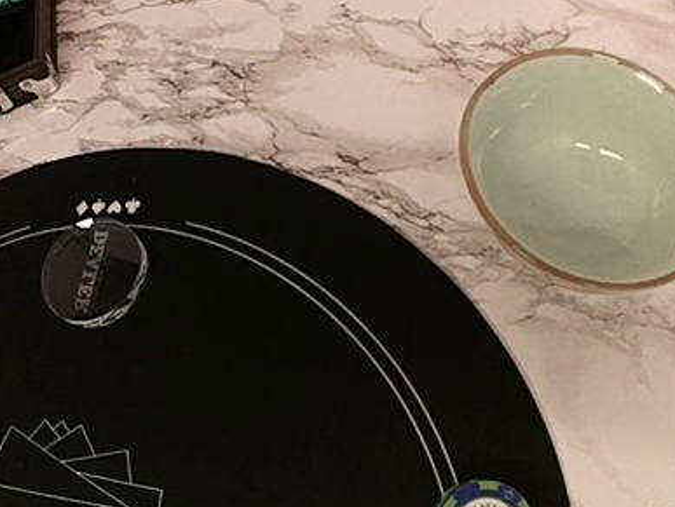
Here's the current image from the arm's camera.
Q: I want the depth gap: how far behind point column 531, row 464 is point column 372, row 136?
A: 8 cm
Q: How far is point column 484, row 389 from me, looking through this camera?
A: 26 cm
Q: How far into the scene is point column 306, row 363, counting from the camera?
A: 27 cm
Q: Estimate the distance between the camera and point column 504, row 145.
A: 26 cm
Q: Which is further into the scene, point column 625, row 352 or point column 215, row 124?
A: point column 215, row 124
Q: What's the spatial distance between point column 484, row 389 and point column 504, row 145?
A: 11 cm
